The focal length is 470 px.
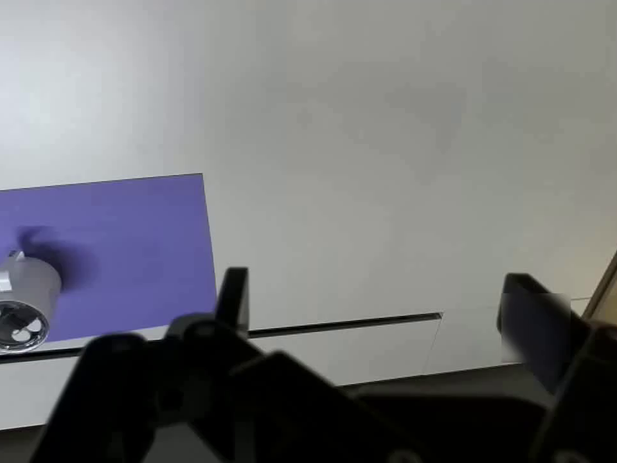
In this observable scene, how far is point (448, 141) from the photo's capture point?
71.3cm

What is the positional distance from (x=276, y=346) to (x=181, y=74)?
496mm

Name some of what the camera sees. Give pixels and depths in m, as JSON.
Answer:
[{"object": "lid", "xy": [9, 325], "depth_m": 0.569}]

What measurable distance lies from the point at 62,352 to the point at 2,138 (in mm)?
360

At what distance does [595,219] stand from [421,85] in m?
0.48

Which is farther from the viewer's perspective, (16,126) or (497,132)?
(497,132)

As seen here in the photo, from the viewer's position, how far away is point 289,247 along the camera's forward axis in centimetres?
73.8

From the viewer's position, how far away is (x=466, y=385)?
102.2 cm

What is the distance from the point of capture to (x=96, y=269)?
2.184ft

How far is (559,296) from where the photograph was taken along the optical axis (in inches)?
38.90

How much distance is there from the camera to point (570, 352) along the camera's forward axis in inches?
5.01

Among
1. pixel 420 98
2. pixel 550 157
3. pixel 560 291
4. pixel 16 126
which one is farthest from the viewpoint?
pixel 560 291

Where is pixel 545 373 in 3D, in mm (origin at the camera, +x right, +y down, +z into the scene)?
(67, 41, 137)

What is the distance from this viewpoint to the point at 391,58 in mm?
620

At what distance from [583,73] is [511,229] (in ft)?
0.88

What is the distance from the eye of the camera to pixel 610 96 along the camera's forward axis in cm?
74.9

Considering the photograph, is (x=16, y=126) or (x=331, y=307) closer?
(x=16, y=126)

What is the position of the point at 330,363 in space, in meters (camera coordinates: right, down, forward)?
(0.041, 0.253, 0.907)
